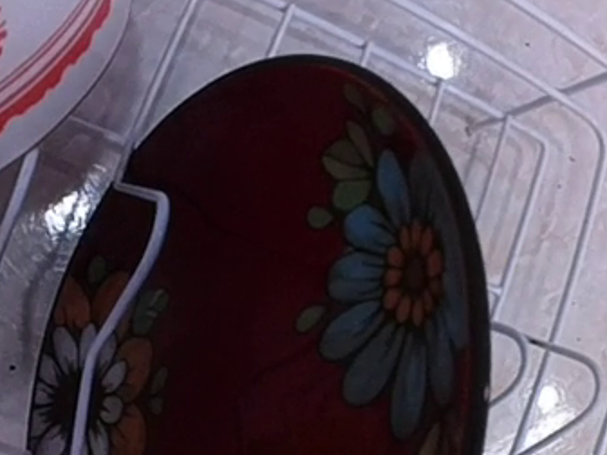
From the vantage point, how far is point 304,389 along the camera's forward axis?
0.11 m

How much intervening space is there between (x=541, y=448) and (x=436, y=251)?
20.8 centimetres

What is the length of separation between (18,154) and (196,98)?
0.186 ft

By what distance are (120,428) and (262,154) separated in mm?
77

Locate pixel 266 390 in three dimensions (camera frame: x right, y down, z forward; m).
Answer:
(-0.007, 0.030, 0.115)

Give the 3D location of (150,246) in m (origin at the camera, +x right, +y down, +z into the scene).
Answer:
(-0.038, 0.005, 0.158)

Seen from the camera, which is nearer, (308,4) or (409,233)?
(409,233)

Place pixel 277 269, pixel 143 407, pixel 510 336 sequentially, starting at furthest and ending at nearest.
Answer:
pixel 510 336 → pixel 143 407 → pixel 277 269

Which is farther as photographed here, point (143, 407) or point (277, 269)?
point (143, 407)

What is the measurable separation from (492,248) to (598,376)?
0.09 metres

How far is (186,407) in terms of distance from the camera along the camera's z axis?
132 millimetres

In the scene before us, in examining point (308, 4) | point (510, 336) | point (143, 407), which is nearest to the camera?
point (143, 407)

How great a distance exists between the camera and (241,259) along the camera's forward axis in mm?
131

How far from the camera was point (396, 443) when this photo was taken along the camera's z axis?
0.09 metres

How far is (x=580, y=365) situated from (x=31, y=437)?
0.23m

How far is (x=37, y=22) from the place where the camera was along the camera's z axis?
108mm

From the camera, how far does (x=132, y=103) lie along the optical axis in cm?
20.9

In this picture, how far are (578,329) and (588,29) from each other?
5.45 inches

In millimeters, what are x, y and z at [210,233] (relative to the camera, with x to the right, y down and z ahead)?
(-21, 1, 141)

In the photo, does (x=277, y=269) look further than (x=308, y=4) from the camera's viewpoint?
No

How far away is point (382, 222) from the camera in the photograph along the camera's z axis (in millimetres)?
104

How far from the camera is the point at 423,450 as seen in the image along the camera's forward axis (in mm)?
83

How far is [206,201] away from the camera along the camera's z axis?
14.4 cm
